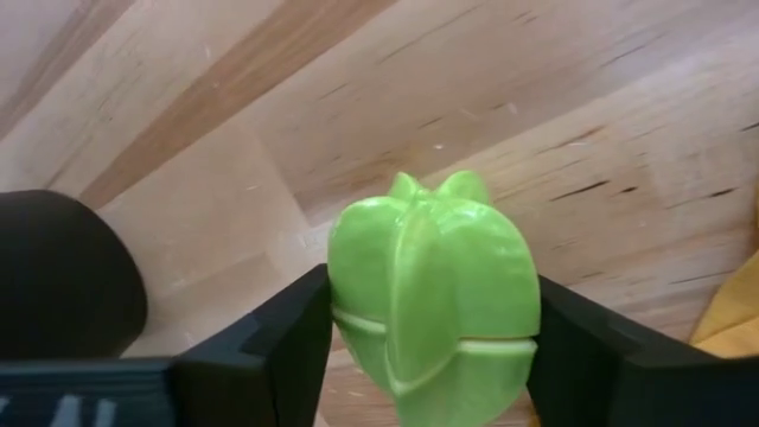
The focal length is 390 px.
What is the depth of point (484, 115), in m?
0.103
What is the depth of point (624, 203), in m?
0.101
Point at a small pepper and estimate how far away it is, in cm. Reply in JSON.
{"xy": [433, 297], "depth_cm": 8.2}
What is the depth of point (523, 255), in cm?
8.2
